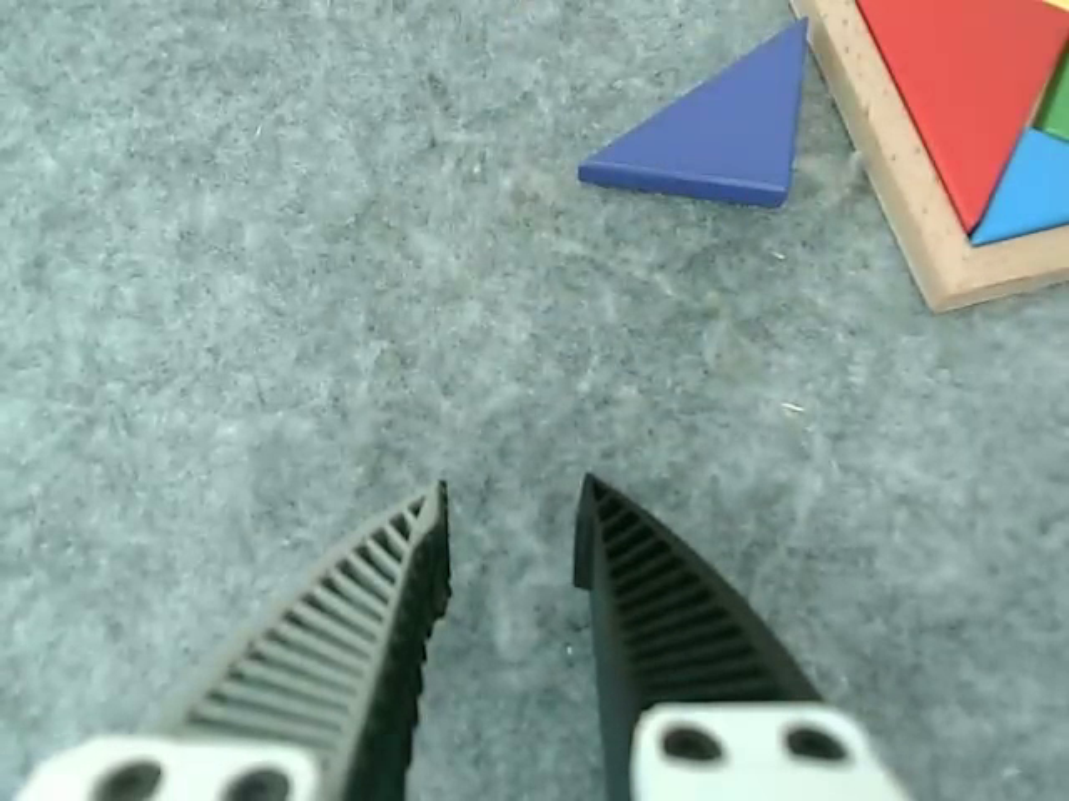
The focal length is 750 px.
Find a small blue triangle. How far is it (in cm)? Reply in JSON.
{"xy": [722, 142], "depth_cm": 17.2}
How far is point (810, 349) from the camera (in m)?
0.164
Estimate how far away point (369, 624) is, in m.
0.096
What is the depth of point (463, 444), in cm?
16.0
